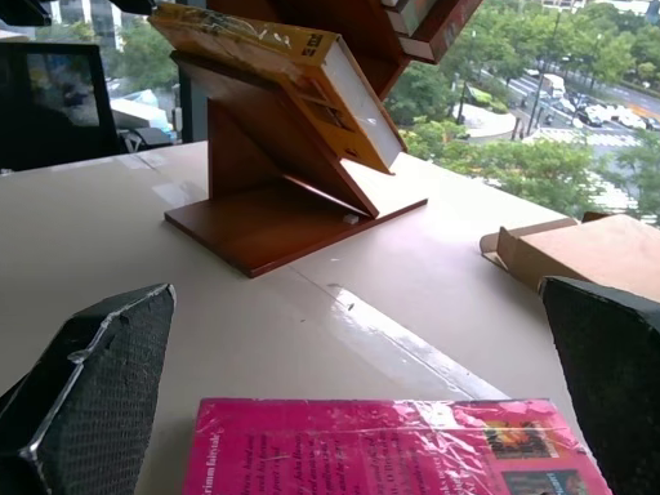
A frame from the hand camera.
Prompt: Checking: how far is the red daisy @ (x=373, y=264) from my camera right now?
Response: not found

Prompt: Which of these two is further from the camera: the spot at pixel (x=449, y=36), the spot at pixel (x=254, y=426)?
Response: the spot at pixel (x=449, y=36)

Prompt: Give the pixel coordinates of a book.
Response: (x=281, y=66)

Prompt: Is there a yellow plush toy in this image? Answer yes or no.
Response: no

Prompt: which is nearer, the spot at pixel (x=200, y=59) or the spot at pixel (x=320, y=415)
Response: the spot at pixel (x=320, y=415)

